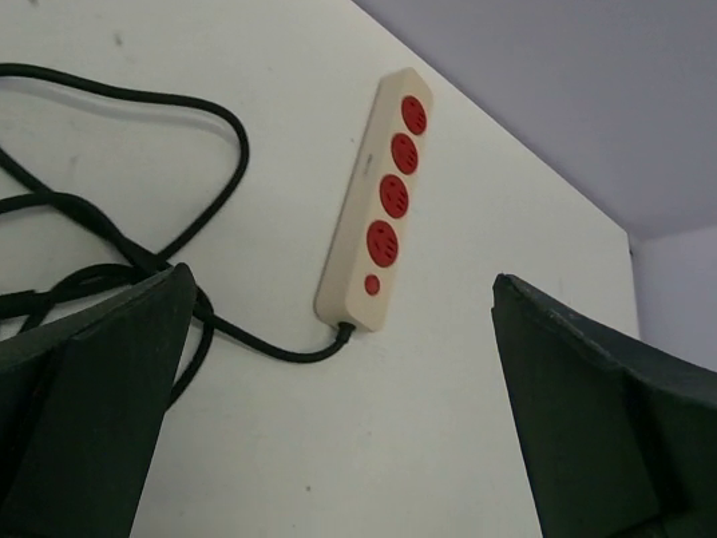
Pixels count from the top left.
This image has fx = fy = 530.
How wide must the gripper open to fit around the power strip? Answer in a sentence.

The power strip has a width of 5 centimeters.

